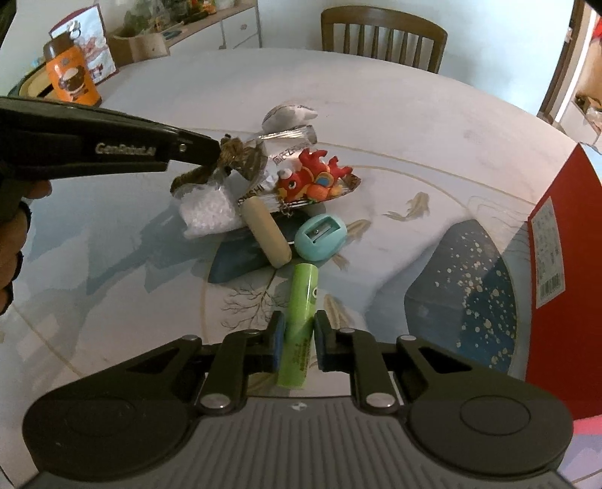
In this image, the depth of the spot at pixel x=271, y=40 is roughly 0.962 m.
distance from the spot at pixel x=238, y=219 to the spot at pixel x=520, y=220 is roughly 0.268 m
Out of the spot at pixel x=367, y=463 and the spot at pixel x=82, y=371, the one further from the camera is the spot at pixel x=82, y=371.
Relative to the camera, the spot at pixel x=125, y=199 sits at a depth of 0.251 m.
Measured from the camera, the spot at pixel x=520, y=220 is 0.218 m away.
